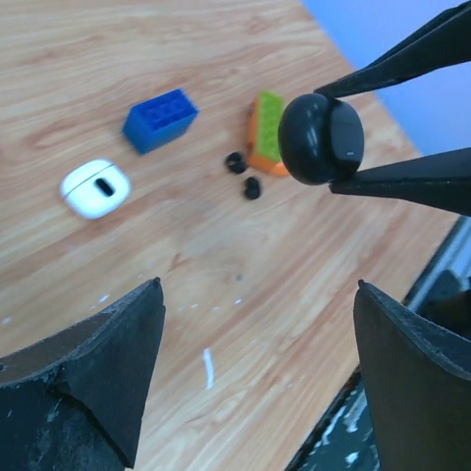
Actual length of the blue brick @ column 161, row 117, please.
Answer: It comes to about 3 in.
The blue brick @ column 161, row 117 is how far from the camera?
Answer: Estimated at 16 in.
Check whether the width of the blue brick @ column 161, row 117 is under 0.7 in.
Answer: Nope
